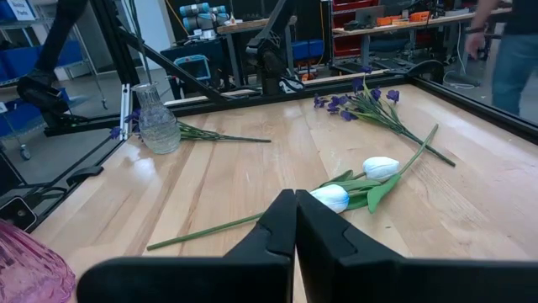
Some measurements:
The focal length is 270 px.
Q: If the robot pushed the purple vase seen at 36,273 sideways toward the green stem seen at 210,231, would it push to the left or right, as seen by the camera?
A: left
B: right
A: B: right
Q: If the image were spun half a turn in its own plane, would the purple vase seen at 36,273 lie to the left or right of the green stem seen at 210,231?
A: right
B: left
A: A: right
